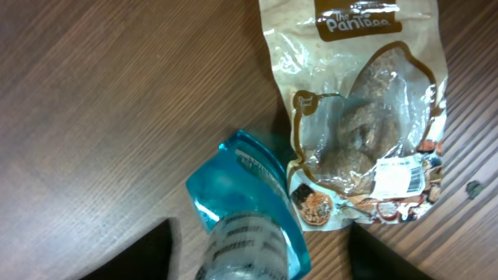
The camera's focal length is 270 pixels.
After spinning the image a full circle, would the packet seen at (353, 34) lie right or left of centre? Right.
If the photo were cut along a vertical line running between the bottle seen at (235, 186) and the packet seen at (353, 34), which piece would hold the bottle seen at (235, 186), the right or left one? Left.
To focus on the bottle seen at (235, 186) instead of the packet seen at (353, 34), should a photographer set the lens nearer or farther? Nearer.
